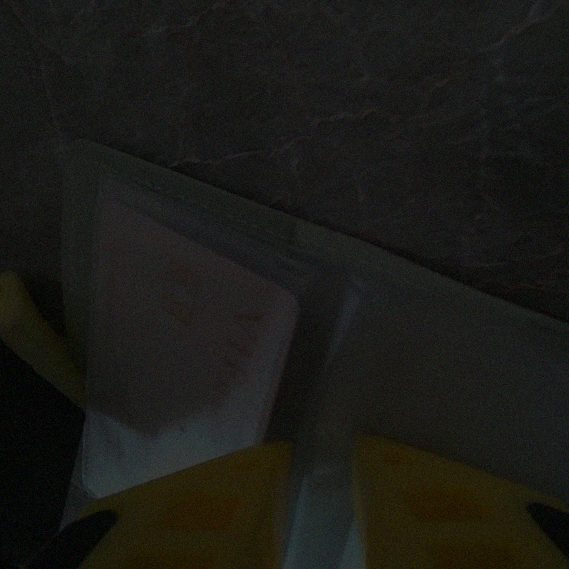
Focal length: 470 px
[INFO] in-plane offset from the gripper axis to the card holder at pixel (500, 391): right by 3.2 cm, up by 2.0 cm
